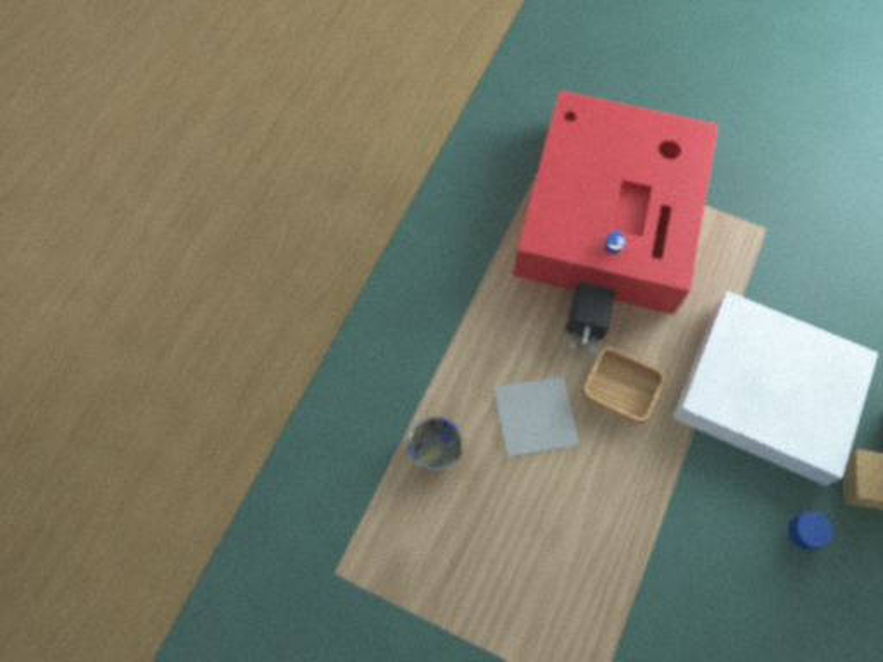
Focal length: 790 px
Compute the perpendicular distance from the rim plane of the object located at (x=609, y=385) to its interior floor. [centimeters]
1.8
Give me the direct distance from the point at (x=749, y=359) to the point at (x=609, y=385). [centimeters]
13.9
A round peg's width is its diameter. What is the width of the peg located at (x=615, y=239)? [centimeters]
2.0
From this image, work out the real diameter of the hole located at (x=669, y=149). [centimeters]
2.5
